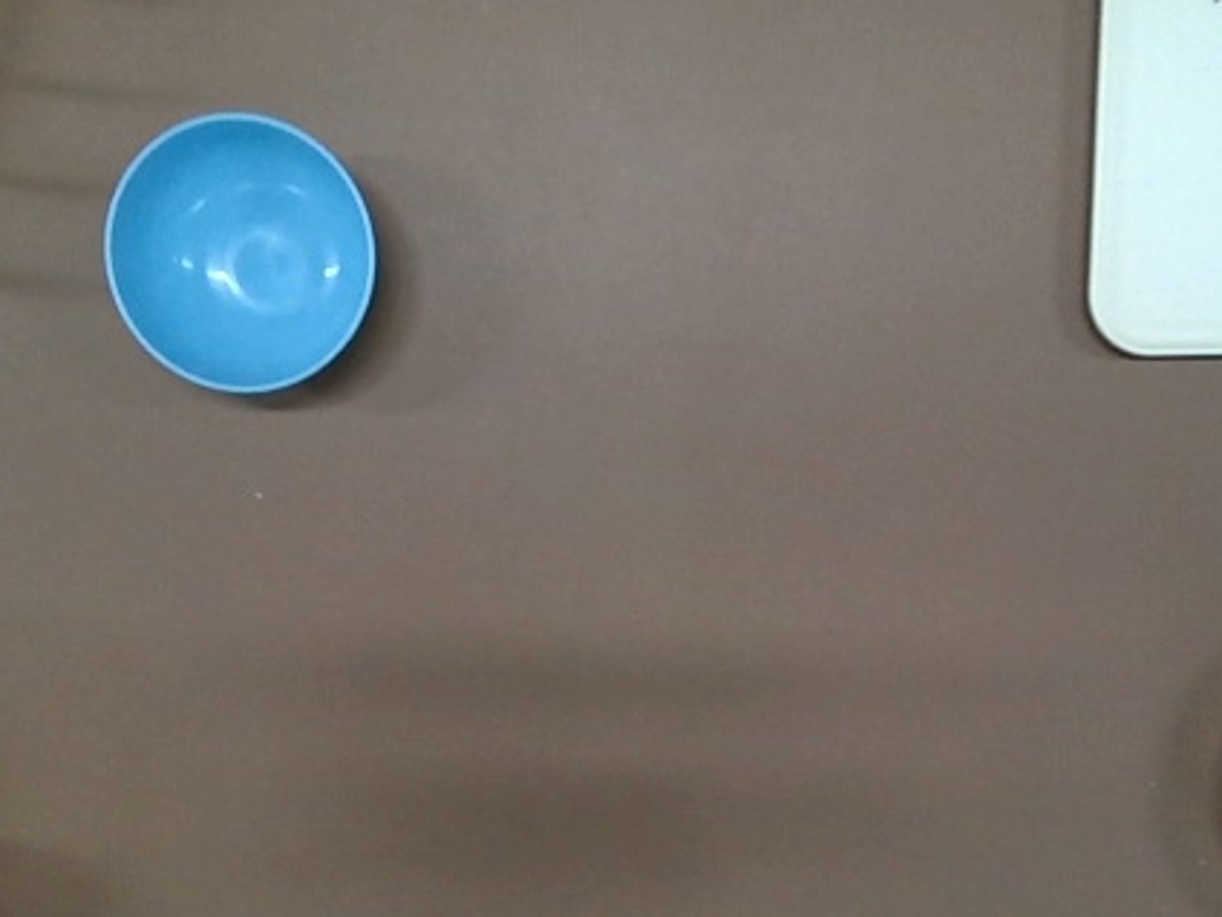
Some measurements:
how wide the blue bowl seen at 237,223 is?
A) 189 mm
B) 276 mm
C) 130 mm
C)

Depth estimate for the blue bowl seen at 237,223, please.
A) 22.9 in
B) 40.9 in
A)

